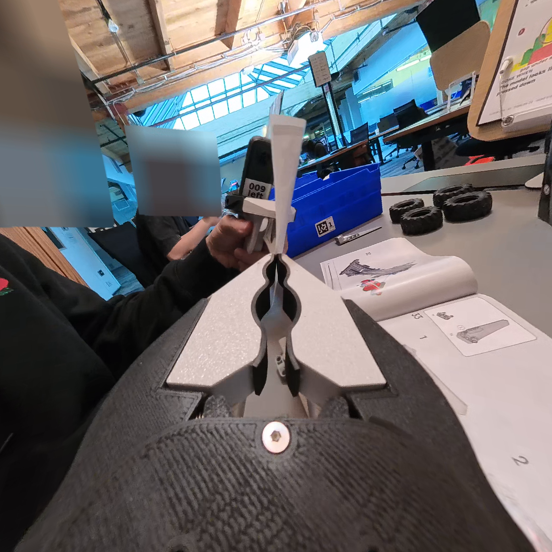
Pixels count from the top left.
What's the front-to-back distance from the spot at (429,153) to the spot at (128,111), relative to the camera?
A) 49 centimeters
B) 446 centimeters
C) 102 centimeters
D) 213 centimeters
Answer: D) 213 centimeters
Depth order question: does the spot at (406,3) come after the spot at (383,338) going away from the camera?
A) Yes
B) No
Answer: A) Yes
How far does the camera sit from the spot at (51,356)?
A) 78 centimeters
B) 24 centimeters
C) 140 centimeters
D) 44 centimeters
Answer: B) 24 centimeters
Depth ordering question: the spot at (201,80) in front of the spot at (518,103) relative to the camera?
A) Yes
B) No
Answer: B) No
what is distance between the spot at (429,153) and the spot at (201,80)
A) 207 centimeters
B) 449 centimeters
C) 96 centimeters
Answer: B) 449 centimeters
